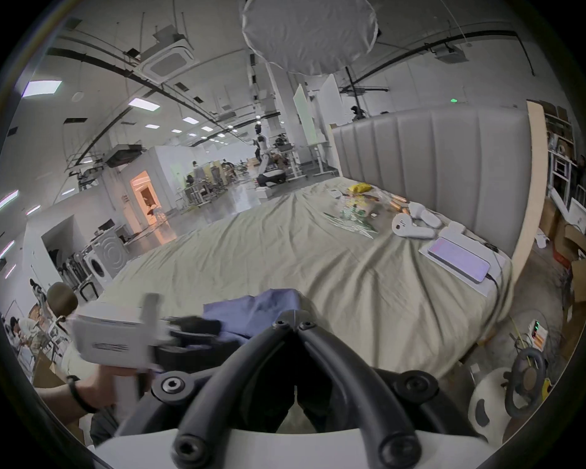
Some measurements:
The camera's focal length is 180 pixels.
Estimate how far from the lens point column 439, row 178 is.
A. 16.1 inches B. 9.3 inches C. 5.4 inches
A. 16.1 inches
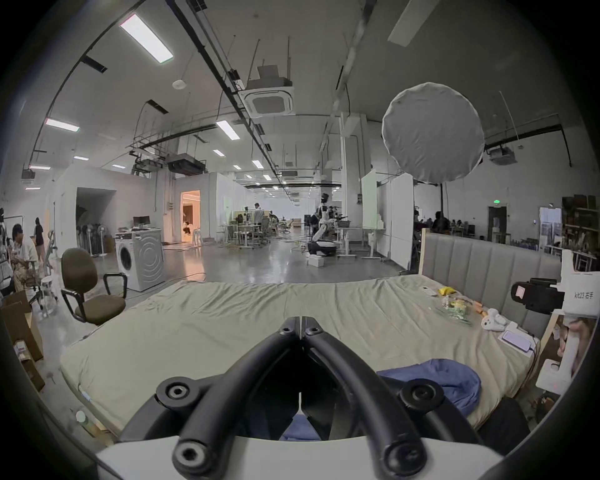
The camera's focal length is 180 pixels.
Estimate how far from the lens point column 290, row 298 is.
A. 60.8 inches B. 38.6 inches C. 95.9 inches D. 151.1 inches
B. 38.6 inches
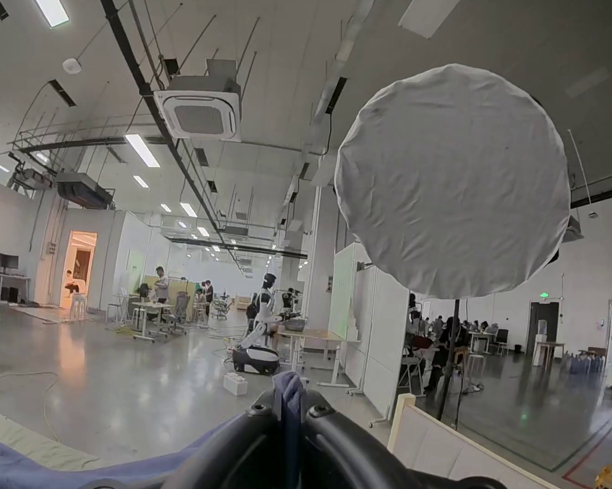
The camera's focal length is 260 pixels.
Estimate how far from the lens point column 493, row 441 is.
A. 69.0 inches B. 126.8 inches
A. 69.0 inches
